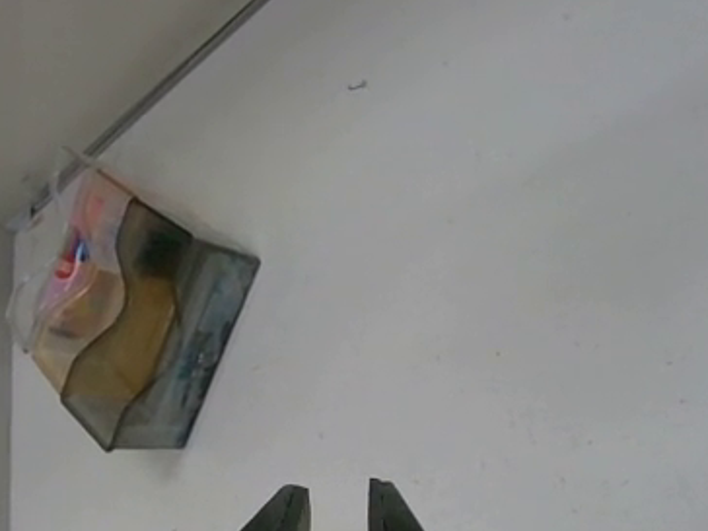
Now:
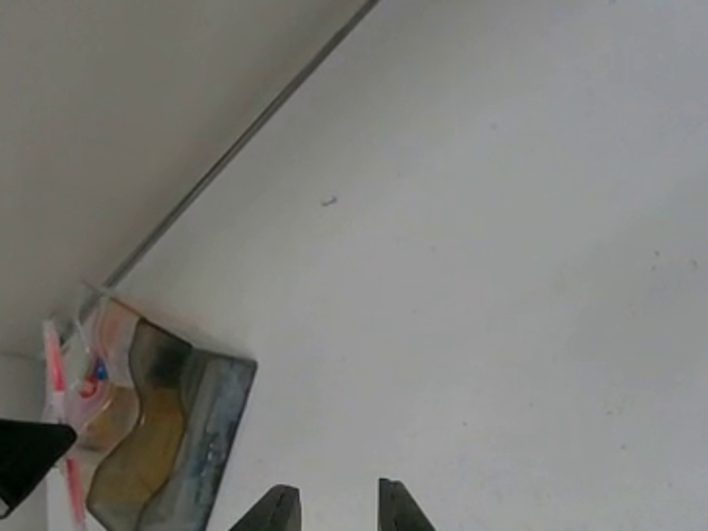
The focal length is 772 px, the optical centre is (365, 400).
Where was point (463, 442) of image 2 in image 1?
[494, 374]
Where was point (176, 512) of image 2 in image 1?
[159, 414]
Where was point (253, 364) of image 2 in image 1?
[256, 261]
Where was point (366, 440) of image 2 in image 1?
[380, 359]
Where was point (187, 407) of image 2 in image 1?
[180, 301]
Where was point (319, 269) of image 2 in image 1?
[340, 161]
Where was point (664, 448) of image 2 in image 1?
out of view
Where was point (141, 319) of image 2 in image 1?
[132, 200]
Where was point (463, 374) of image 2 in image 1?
[501, 299]
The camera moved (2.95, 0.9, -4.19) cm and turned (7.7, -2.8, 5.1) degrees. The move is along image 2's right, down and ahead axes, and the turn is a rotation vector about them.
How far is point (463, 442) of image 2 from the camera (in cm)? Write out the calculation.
Same point in image 1: (494, 374)
Lens distortion: small
Without the rotation = (494, 374) rotated by (-7.7, 2.8, -5.1) degrees = (535, 465)
Disparity in x = 535 - 463 = 72 px
Pixels from centre = 535 - 365 = 170 px
Depth = (focal length × move right - pixels from centre × move ahead) / disparity = (772 × 2.95 - 170 × (-4.19)) / 72 = (2277.4 - (-712.3)) / 72 = 2989.7 / 72 = 41.5 cm
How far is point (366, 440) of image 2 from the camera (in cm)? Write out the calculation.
Same point in image 1: (380, 359)
Lens distortion: small
Without the rotation = (380, 359) rotated by (-7.7, 2.8, -5.1) degrees = (419, 460)
Disparity in x = 419 - 366 = 53 px
Pixels from centre = 419 - 365 = 54 px
Depth = (focal length × move right - pixels from centre × move ahead) / disparity = (772 × 2.95 - 54 × (-4.19)) / 53 = (2277.4 - (-226.26)) / 53 = 2503.66 / 53 = 47.2 cm
